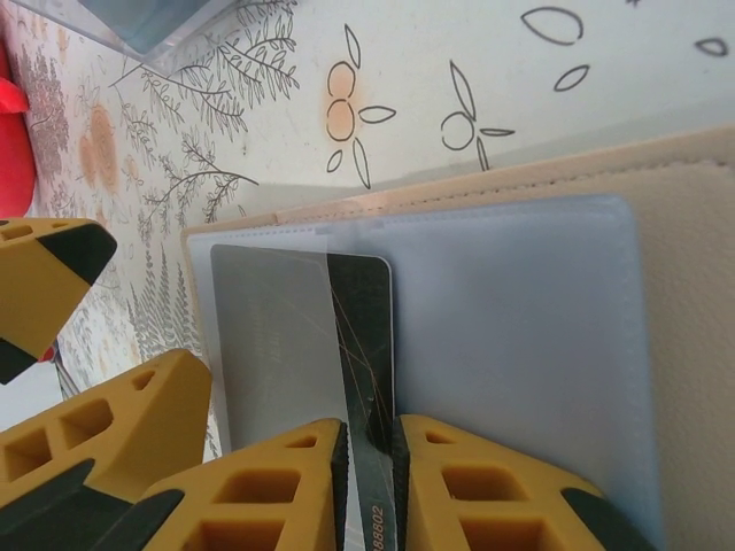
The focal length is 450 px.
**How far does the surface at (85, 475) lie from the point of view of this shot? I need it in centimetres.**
Roughly 9.1 centimetres from the viewpoint.

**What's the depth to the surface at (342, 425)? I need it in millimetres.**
Looks like 87 millimetres.

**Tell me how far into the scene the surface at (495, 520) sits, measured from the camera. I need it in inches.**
Roughly 2.3 inches.

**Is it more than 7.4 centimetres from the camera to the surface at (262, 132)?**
Yes.

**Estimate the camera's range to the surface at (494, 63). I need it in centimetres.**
The surface at (494, 63) sits about 7.1 centimetres away.

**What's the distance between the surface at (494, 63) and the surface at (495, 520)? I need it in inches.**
Approximately 2.6 inches.

